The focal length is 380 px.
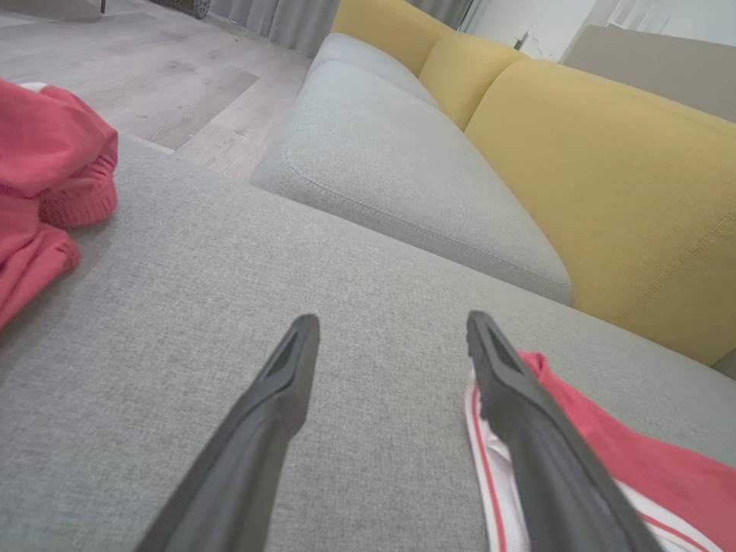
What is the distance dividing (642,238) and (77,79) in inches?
61.71

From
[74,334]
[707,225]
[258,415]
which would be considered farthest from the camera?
[707,225]

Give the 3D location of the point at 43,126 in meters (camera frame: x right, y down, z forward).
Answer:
(-0.144, -0.066, 0.172)

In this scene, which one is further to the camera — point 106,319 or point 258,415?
point 106,319

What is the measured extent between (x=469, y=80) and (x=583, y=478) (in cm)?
177.3

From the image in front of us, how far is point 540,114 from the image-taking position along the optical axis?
101.3 cm

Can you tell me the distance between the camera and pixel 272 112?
5.662ft

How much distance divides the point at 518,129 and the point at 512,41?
1.355 m

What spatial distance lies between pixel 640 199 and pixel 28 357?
2.589ft

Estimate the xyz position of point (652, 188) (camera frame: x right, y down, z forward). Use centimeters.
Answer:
(48.5, -15.1, 60.9)

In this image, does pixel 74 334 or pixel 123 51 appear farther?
pixel 123 51

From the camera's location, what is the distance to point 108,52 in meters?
1.464

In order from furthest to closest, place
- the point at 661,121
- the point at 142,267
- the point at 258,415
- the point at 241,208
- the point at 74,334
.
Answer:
1. the point at 661,121
2. the point at 241,208
3. the point at 142,267
4. the point at 74,334
5. the point at 258,415

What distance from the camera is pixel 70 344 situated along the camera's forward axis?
0.518ft

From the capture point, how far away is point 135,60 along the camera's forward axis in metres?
1.509

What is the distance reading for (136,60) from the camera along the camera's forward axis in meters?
1.508

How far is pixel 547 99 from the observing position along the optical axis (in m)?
1.005

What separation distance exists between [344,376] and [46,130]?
0.586 ft

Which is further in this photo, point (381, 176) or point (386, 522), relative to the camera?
point (381, 176)

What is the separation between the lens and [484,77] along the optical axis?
1.471 metres

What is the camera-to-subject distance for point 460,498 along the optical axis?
0.168m

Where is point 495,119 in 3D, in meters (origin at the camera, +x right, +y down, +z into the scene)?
(0.432, -0.527, 1.261)

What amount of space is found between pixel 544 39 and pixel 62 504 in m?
2.221
